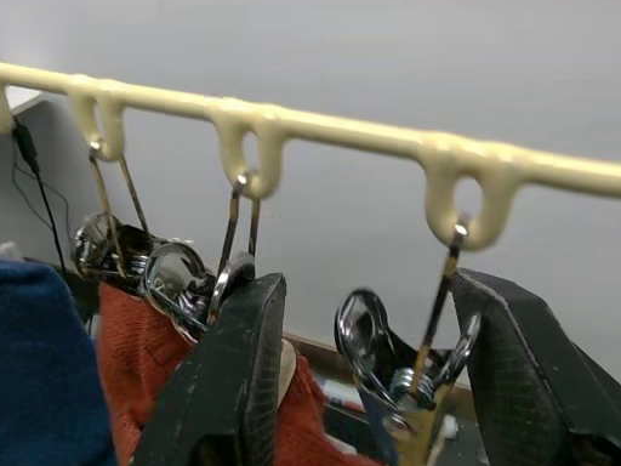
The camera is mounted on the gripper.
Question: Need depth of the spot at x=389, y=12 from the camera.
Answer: 59.3 centimetres

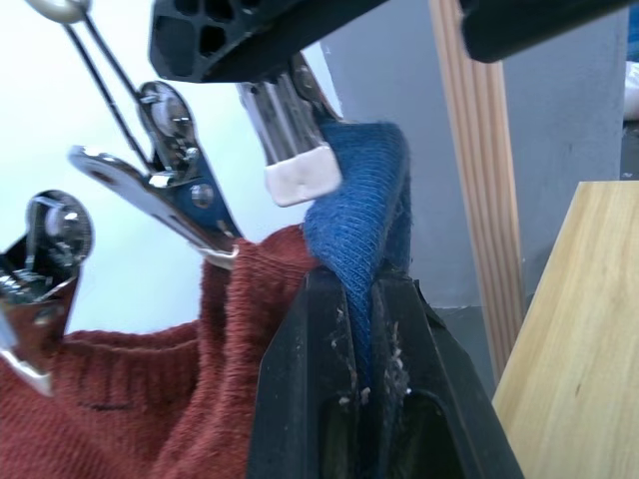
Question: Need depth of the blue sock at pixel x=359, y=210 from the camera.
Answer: 9.0 centimetres

